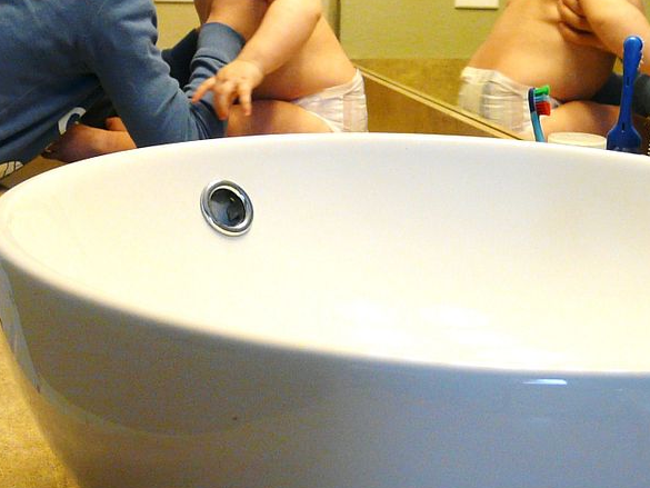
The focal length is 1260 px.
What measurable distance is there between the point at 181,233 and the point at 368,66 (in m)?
1.16

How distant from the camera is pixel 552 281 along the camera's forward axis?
0.74 m

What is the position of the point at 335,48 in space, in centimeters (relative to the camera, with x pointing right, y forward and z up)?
(1, 172, 27)

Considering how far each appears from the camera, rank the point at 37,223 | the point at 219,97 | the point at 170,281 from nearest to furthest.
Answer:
the point at 37,223 < the point at 170,281 < the point at 219,97

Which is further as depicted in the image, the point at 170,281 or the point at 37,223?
the point at 170,281

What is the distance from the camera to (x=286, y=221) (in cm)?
76

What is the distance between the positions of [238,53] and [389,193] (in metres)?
0.92

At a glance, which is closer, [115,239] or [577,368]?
[577,368]

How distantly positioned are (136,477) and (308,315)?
34 cm

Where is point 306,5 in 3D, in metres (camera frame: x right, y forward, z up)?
(-0.02, 1.64, 0.31)

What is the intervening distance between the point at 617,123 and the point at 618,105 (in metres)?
0.10

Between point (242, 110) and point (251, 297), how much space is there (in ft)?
2.59

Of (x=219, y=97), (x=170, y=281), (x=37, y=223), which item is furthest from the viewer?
(x=219, y=97)

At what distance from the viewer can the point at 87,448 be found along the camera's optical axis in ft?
1.39

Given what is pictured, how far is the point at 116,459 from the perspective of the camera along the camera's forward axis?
41 centimetres

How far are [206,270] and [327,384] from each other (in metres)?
0.38

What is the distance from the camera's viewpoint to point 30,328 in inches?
16.9

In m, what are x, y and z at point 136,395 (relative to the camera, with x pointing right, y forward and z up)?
(-0.06, 0.39, -0.05)

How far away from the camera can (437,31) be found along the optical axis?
1.71m

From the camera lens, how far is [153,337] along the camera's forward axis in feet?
1.23

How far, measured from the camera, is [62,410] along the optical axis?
43cm

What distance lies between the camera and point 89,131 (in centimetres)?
154

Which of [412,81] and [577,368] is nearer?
[577,368]
